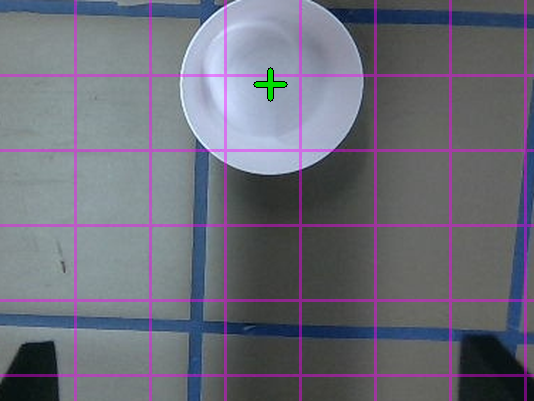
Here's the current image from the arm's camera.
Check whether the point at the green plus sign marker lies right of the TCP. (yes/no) yes
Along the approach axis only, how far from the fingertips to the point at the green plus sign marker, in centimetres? roughly 31.7 centimeters
